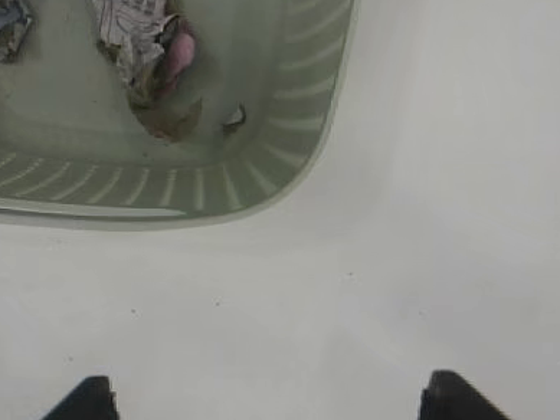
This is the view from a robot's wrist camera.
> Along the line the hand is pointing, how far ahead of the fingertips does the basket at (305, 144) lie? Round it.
0.09 metres.
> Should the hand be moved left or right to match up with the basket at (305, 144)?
Right.
